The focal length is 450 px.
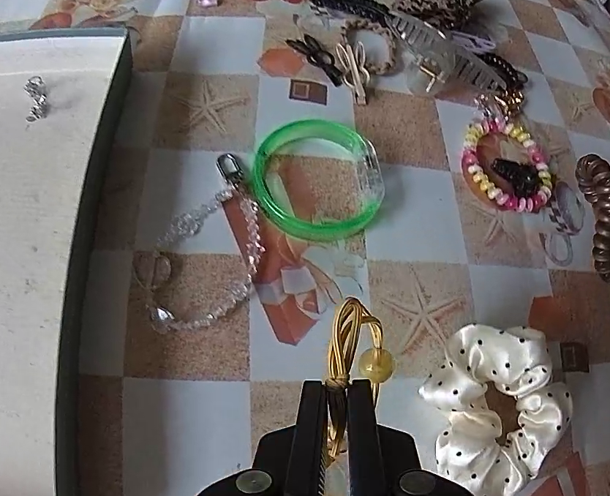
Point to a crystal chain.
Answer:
[202, 276]

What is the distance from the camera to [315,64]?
298mm

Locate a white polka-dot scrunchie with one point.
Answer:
(502,407)

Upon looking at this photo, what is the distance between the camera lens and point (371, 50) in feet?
1.063

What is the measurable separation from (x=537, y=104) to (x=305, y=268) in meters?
0.258

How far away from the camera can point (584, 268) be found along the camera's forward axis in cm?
27.7

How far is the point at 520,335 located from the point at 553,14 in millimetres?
428

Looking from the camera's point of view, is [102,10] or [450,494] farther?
[102,10]

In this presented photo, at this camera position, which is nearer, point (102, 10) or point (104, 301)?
point (104, 301)

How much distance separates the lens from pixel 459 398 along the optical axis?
0.198 metres

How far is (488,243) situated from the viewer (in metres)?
0.269

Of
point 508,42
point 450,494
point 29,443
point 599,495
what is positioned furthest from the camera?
point 508,42

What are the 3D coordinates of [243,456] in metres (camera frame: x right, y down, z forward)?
(-0.030, 0.099, 0.198)

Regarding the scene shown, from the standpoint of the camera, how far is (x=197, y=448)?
19.6 centimetres

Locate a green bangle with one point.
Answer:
(319, 181)

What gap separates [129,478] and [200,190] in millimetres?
158

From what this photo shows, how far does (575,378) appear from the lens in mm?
242

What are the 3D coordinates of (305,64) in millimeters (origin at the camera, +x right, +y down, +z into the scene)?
(-1, -131, 305)

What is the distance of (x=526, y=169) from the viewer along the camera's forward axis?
0.278 metres

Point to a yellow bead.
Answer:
(377, 366)

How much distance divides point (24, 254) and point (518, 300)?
0.291 meters
